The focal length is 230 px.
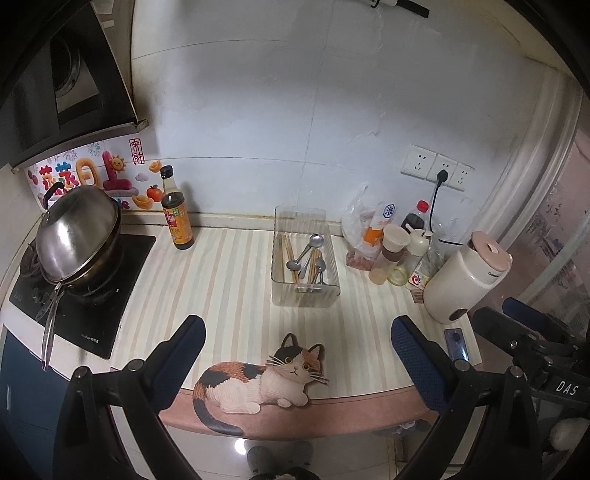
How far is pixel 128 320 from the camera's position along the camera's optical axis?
42.9 centimetres

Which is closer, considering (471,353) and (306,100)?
(306,100)

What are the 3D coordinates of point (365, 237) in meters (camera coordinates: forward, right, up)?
(0.633, 0.199, 0.039)

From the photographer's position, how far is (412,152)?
0.505 m

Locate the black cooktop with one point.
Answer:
[94, 299]

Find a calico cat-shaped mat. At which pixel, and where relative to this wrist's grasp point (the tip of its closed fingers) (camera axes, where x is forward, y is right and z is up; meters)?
[258, 376], offset (0.279, -0.078, -0.224)

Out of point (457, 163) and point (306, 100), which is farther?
point (457, 163)

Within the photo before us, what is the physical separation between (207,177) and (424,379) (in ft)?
2.063

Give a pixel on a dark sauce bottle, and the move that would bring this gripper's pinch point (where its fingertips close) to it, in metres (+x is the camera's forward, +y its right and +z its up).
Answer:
(179, 214), offset (0.387, -0.300, 0.128)

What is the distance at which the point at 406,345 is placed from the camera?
9.3 centimetres

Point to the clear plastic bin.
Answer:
[306,254]

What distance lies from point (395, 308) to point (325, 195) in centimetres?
37.2

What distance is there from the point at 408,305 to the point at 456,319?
16.3 centimetres

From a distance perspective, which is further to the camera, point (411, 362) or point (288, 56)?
point (288, 56)

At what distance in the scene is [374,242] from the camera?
641mm

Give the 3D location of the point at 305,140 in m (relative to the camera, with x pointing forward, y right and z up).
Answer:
(0.501, 0.022, 0.266)

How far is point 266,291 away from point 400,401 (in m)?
0.425

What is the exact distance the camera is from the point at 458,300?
464 mm

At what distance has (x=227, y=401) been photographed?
0.363 meters

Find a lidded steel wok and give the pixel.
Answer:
(77,236)

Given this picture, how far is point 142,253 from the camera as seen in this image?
56.7cm

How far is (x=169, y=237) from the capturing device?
0.627 meters

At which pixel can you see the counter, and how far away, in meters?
(228,280), 0.559 meters
